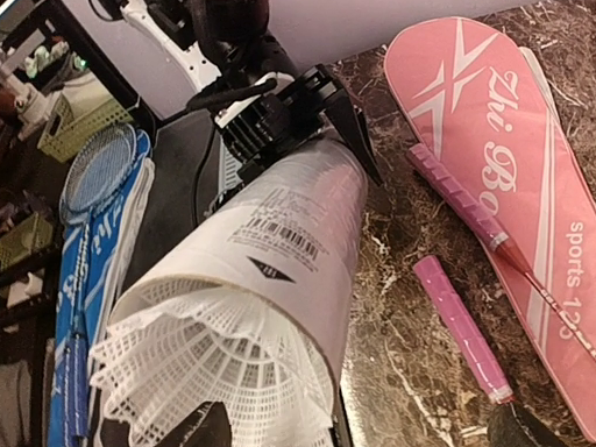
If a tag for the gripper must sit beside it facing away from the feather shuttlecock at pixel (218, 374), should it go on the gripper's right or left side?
Right.
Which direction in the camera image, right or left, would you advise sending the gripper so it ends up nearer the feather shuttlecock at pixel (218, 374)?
Left.
